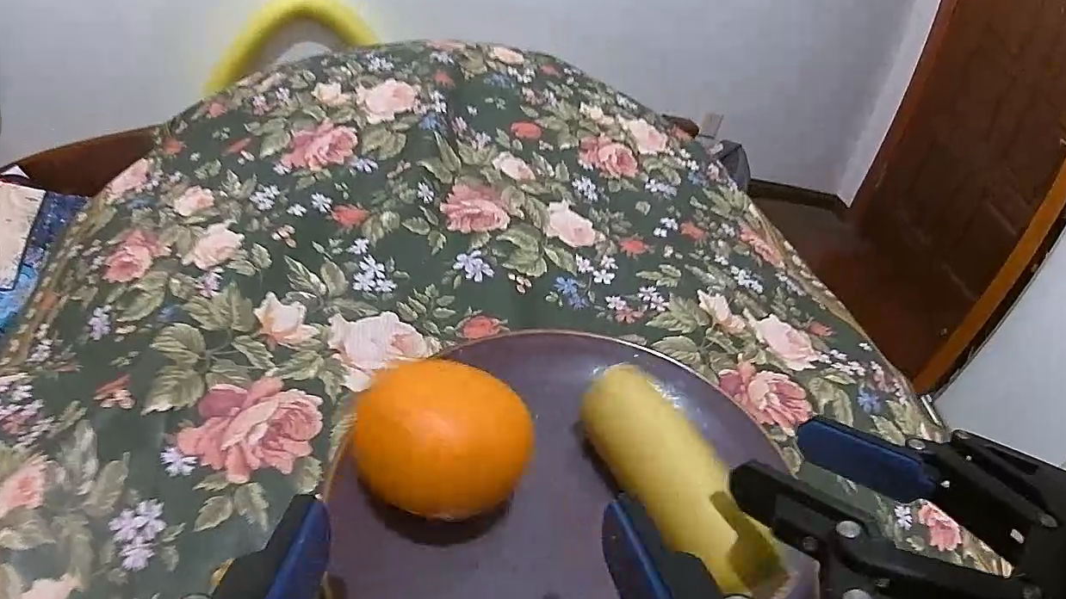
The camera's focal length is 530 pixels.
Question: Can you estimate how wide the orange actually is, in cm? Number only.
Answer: 6.0

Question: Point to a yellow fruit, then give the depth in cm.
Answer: x=666, y=469, 17.9 cm

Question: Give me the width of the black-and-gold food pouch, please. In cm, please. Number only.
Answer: black-and-gold food pouch not found

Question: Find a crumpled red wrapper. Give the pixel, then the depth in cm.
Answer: not in the image

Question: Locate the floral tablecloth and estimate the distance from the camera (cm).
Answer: x=382, y=202, 33.5 cm

